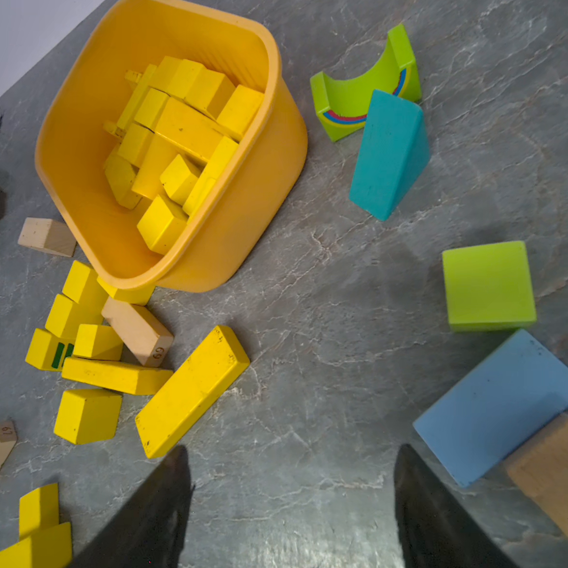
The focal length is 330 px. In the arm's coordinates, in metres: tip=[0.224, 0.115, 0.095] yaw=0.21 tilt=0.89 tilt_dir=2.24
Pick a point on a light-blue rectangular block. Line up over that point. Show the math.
Light-blue rectangular block: at (522, 387)
Spot straight below the gripper: (369, 435)
Offset right in the image ~ 0.067 m
Offset up in the image ~ 0.022 m
Image right, in the arm's axes = (cos(yaw), sin(yaw)) = (cos(0.21), sin(0.21)) = (0.978, 0.208)
Image up, in the arm's axes = (-sin(yaw), cos(yaw)) = (-0.208, 0.978)
Move = offset right * image right + offset up * image up = 0.067 * (0.978, 0.208) + 0.022 * (-0.208, 0.978) = (0.061, 0.035) m
New position = tip + move = (0.224, 0.115) + (0.061, 0.035) = (0.285, 0.150) m
Length of the move = sqrt(0.061**2 + 0.035**2) = 0.070 m
Lined up already (within 0.02 m)? 0.070 >= 0.02, so no
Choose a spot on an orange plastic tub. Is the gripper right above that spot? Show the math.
Orange plastic tub: at (146, 31)
Spot straight below the gripper: (369, 435)
Offset right in the image ~ -0.149 m
Offset up in the image ~ 0.283 m
Image right, in the arm's axes = (cos(yaw), sin(yaw)) = (cos(0.21), sin(0.21)) = (0.978, 0.208)
Image up, in the arm's axes = (-sin(yaw), cos(yaw)) = (-0.208, 0.978)
Move = offset right * image right + offset up * image up = -0.149 * (0.978, 0.208) + 0.283 * (-0.208, 0.978) = (-0.205, 0.246) m
New position = tip + move = (0.224, 0.115) + (-0.205, 0.246) = (0.019, 0.361) m
Length of the move = sqrt((-0.205)**2 + 0.246**2) = 0.320 m
Lined up (within 0.02 m)? 0.320 >= 0.02, so no
